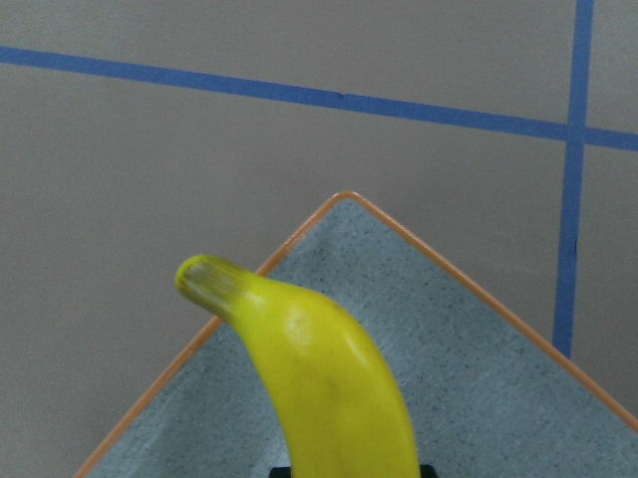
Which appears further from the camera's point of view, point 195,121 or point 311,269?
point 195,121

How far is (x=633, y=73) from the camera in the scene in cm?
26.5

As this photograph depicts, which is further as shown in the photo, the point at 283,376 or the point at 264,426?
the point at 264,426

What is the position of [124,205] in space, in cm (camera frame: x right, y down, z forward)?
(-10.9, -2.0, 25.8)

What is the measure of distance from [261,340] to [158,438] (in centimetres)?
8.1

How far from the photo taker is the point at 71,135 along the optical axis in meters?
0.264

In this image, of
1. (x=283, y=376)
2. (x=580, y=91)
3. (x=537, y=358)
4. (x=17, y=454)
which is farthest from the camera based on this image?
(x=580, y=91)

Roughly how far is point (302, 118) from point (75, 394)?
0.638ft

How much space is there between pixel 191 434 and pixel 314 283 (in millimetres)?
79

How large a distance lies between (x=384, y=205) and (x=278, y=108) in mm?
82

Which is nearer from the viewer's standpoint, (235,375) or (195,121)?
(235,375)

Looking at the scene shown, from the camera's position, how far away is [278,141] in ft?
0.859

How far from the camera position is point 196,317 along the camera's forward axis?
0.250 metres

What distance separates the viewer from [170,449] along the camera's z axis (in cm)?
18.6

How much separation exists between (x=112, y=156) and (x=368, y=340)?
19.5 centimetres

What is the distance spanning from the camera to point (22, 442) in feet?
0.793

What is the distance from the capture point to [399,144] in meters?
0.261

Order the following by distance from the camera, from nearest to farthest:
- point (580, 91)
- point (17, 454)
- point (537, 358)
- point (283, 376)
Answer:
point (283, 376) < point (537, 358) < point (17, 454) < point (580, 91)

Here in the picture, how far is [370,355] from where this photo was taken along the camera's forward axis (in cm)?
13.6

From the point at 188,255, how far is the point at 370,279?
111 mm

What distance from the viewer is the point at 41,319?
0.822 ft

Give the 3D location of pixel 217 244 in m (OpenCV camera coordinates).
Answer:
(-0.056, 0.002, 0.254)

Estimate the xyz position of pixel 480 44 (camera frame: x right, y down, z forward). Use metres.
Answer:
(0.094, -0.114, 0.268)
